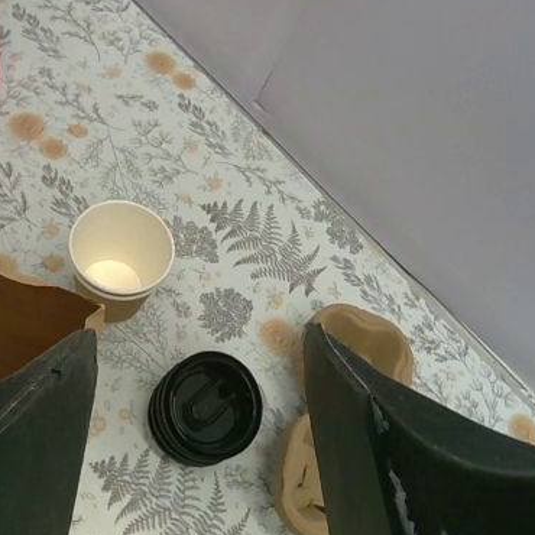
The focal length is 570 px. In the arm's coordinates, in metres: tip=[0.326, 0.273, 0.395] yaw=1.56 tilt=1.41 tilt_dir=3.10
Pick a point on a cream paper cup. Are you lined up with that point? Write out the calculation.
Cream paper cup: at (123, 252)
Where the gripper would land if lowered straight down: (93, 520)
Gap right in the picture ≈ 0.000 m
Gap up in the picture ≈ 0.227 m
Picture right, in the arm's axes = (cos(yaw), sin(yaw)) = (cos(1.56), sin(1.56)) = (0.011, 1.000)
Picture up, in the arm's axes = (-sin(yaw), cos(yaw)) = (-1.000, 0.011)
Move = gap right × picture right + gap up × picture up = 0.000 × (0.011, 1.000) + 0.227 × (-1.000, 0.011) = (-0.227, 0.002) m
New position = tip + move = (0.326, 0.273) + (-0.227, 0.002) = (0.099, 0.275) m
Length of the move = √((-0.227)² + 0.002²) = 0.227 m
Lined up (within 0.02 m)? 0.227 ≥ 0.02, so no
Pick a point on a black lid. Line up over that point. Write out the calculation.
Black lid: at (207, 404)
Where the gripper would land if lowered straight down: (93, 520)
Gap right in the picture ≈ 0.084 m
Gap up in the picture ≈ 0.091 m
Picture right, in the arm's axes = (cos(yaw), sin(yaw)) = (cos(1.56), sin(1.56)) = (0.011, 1.000)
Picture up, in the arm's axes = (-sin(yaw), cos(yaw)) = (-1.000, 0.011)
Move = gap right × picture right + gap up × picture up = 0.084 × (0.011, 1.000) + 0.091 × (-1.000, 0.011) = (-0.090, 0.085) m
New position = tip + move = (0.326, 0.273) + (-0.090, 0.085) = (0.236, 0.358) m
Length of the move = √((-0.090)² + 0.085²) = 0.124 m
Already lined up (within 0.02 m)? 0.124 ≥ 0.02, so no
